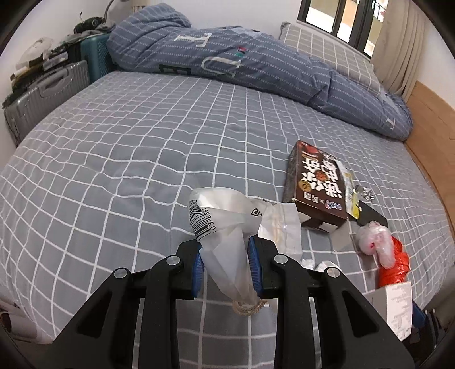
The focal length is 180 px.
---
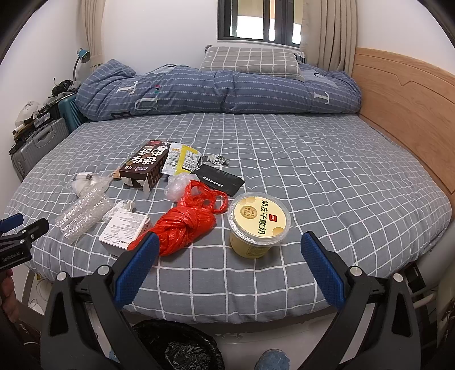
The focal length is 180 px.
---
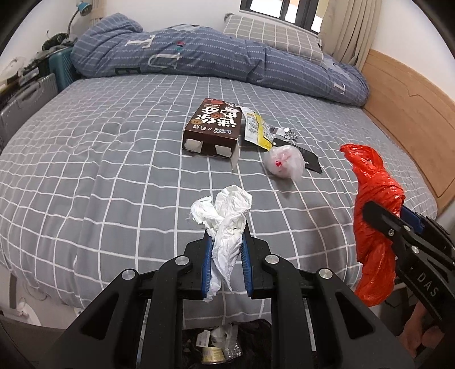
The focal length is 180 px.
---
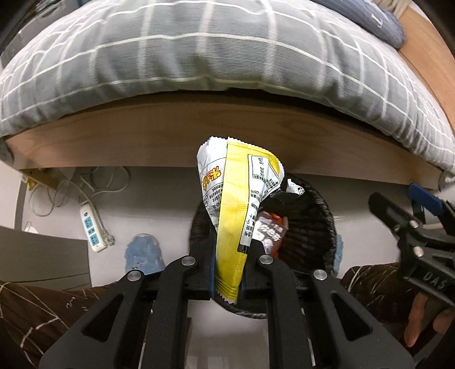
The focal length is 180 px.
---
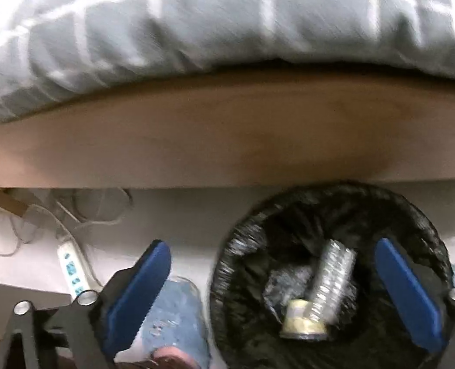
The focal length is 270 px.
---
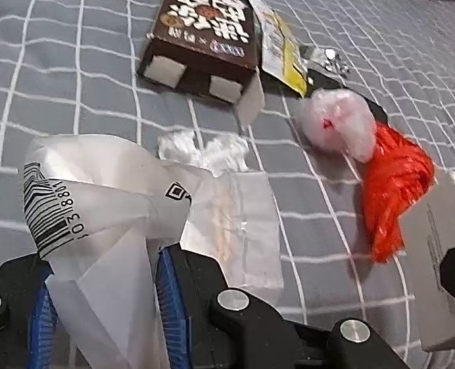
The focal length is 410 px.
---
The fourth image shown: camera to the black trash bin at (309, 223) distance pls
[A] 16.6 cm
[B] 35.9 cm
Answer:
B
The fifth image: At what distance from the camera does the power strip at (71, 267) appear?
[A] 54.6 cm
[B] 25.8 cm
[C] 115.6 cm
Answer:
A
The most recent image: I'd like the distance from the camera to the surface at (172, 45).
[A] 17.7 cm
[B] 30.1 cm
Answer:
B
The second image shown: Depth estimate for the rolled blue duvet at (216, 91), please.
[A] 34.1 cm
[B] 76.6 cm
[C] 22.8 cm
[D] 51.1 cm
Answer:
B
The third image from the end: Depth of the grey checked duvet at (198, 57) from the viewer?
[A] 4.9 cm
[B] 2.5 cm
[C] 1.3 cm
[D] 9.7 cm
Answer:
D
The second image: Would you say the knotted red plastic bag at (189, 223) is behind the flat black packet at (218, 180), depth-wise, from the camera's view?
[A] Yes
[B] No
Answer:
B
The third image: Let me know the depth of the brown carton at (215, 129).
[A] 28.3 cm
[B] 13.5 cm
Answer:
A
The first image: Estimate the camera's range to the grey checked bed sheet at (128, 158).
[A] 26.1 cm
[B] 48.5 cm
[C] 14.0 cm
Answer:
A
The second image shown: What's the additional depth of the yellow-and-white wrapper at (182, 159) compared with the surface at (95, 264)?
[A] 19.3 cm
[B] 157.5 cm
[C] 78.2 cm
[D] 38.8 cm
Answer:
A
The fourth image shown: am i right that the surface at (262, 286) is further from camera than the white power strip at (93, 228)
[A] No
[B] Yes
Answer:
A
